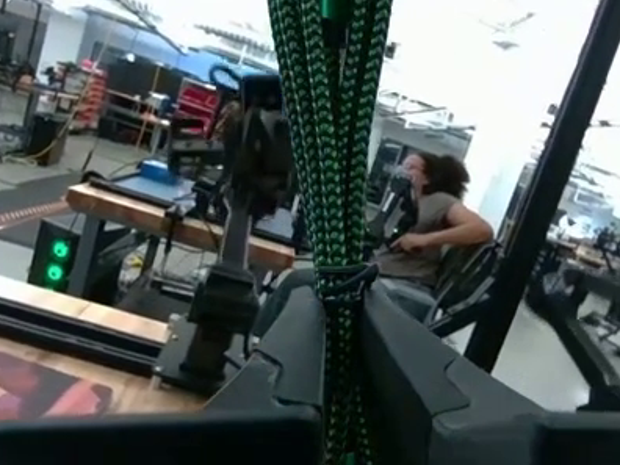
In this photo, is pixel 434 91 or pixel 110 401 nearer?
pixel 110 401

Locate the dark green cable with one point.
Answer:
[329, 130]

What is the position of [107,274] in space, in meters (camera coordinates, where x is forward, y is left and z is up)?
(2.043, 0.822, -0.171)

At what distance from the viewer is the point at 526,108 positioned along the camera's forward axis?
4742mm

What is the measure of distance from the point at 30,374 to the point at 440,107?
478.6 cm

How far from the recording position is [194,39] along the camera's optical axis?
529.1 centimetres

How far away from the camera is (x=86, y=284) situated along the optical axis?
1.79 m

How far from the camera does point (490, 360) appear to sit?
697 millimetres

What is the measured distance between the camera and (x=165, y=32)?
17.347 feet

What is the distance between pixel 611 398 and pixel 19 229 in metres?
3.86

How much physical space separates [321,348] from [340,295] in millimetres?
19

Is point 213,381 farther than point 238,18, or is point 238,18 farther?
point 238,18

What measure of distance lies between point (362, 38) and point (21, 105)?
20.508 ft

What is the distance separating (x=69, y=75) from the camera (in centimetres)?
535.7

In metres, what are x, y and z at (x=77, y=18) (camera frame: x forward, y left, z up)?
(5.277, 2.455, 2.264)

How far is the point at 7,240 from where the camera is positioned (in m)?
3.33

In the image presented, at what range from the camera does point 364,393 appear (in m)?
0.09
